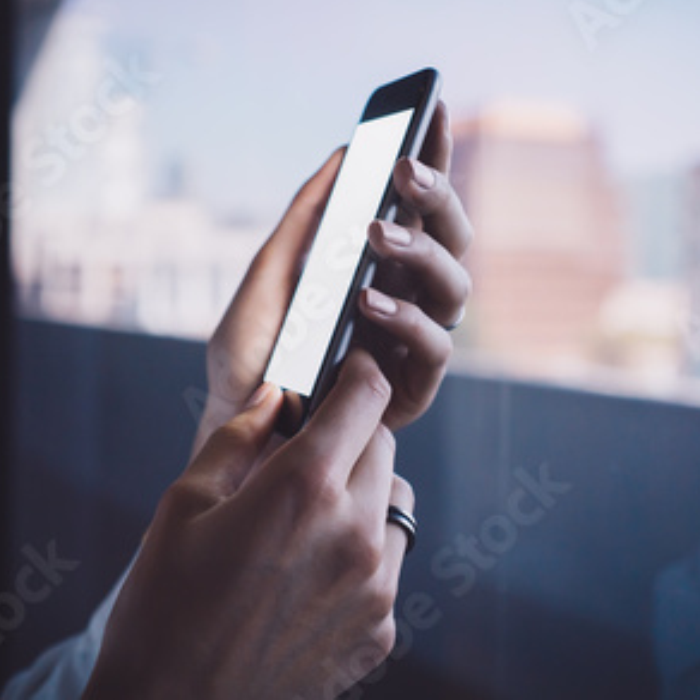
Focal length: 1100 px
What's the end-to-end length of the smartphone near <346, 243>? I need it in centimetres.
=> Roughly 12.8 cm.
